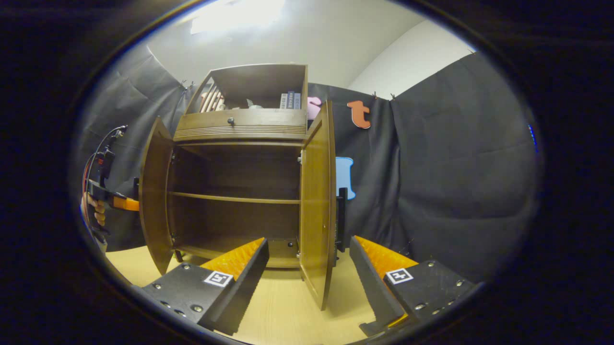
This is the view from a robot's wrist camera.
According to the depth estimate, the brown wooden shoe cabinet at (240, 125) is 50.9 centimetres from the camera.
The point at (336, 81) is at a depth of 228.0 centimetres.
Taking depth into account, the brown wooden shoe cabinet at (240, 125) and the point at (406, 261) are 61.1 centimetres apart.
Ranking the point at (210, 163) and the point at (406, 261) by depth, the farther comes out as the point at (210, 163).
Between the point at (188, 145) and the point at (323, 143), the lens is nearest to the point at (323, 143).
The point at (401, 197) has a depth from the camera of 94.4 centimetres.
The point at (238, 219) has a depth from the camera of 76.8 centimetres.
